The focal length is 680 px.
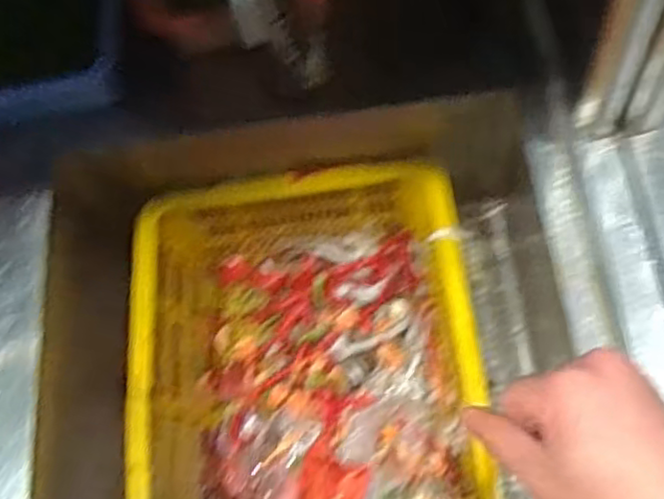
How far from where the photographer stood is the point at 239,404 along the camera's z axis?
846 mm

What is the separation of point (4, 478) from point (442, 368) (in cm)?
44.5

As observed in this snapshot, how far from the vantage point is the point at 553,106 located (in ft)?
2.246

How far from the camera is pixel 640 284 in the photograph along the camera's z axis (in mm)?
587

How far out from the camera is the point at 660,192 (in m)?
0.617

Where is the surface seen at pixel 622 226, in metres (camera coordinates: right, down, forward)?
(0.270, -0.021, 0.607)

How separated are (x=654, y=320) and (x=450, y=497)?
31.0cm

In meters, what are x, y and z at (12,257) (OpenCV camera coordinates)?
(-0.314, 0.009, 0.720)

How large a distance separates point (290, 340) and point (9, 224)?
327 millimetres

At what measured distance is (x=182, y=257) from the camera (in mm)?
856

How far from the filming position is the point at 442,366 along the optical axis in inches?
30.44

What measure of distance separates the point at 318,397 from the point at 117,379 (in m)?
0.232

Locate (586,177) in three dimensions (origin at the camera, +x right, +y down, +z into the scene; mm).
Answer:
(248, -71, 639)

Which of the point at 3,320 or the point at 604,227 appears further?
the point at 3,320

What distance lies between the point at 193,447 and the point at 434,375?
1.000ft

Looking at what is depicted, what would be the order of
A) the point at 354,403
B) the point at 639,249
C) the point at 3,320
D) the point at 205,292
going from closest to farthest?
the point at 639,249, the point at 3,320, the point at 354,403, the point at 205,292

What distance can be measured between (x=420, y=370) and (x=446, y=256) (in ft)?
0.476

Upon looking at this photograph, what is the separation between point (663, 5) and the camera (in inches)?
19.69

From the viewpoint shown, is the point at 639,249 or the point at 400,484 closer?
the point at 639,249

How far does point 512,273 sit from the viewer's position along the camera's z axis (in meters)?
0.858

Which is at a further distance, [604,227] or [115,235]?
[115,235]

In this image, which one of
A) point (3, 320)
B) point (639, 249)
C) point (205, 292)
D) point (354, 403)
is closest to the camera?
point (639, 249)

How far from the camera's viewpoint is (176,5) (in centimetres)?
67.4
